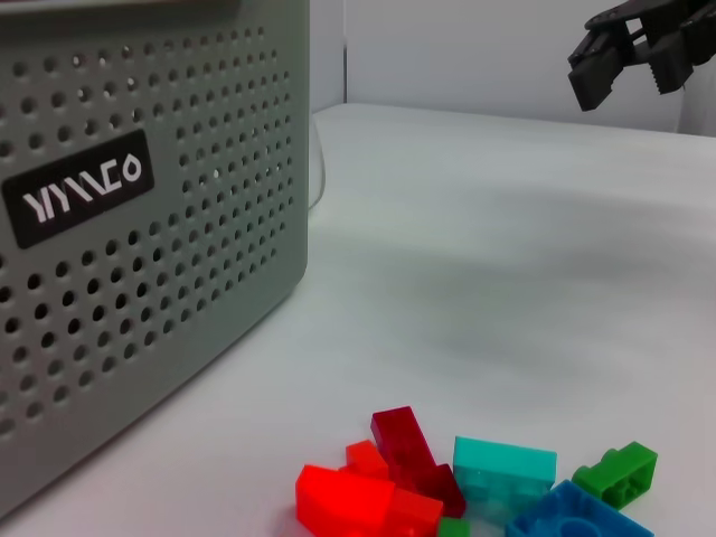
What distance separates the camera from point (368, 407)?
28.5cm

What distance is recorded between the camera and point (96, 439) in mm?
247

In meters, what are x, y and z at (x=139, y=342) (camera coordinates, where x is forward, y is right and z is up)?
(0.254, -0.078, -0.026)

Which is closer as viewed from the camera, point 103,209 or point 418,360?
point 103,209

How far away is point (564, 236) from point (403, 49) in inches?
18.05

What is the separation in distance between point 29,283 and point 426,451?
0.142 meters

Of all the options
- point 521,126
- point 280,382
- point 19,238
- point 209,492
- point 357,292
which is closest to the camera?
point 19,238

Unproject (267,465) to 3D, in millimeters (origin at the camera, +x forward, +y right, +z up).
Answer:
(254, -31, -72)

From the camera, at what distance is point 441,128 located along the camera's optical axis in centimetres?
74.2

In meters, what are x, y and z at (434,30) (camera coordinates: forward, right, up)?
(0.806, 0.099, 0.285)

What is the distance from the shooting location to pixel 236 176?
0.291 metres

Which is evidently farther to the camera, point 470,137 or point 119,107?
point 470,137

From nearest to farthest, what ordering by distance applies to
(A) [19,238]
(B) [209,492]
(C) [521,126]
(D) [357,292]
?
(A) [19,238] → (B) [209,492] → (D) [357,292] → (C) [521,126]

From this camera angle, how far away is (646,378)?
303 mm

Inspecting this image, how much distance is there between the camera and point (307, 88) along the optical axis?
0.337 meters

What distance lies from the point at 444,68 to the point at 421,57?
0.032m

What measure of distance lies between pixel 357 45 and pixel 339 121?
13.6 centimetres

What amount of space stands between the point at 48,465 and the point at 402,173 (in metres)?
0.413

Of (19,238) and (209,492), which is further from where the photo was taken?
(209,492)

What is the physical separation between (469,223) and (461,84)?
1.292ft

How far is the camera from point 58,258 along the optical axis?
214 millimetres

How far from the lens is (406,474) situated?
0.232 metres

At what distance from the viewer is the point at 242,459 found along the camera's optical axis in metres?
0.257
